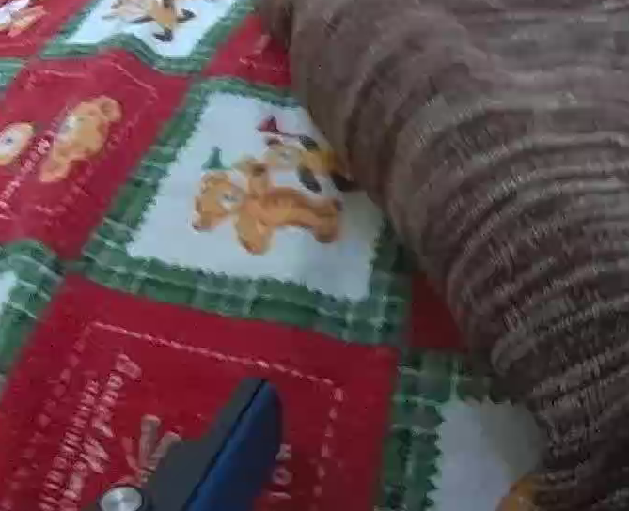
Out of the point at (x=275, y=473) and the point at (x=101, y=292), which one is the farther away?

point at (x=101, y=292)

By how much does the camera's distance to the point at (x=2, y=413) exceed its distance to the point at (x=555, y=310), in mm? Number only.

33

What's the depth of the point at (x=162, y=423) in this frame, in mm? Number only.

129

How far does the camera sit from the point at (x=432, y=323), in mm? Number only.

138

Say the depth of the point at (x=583, y=147). In mm, please. Number only.

113

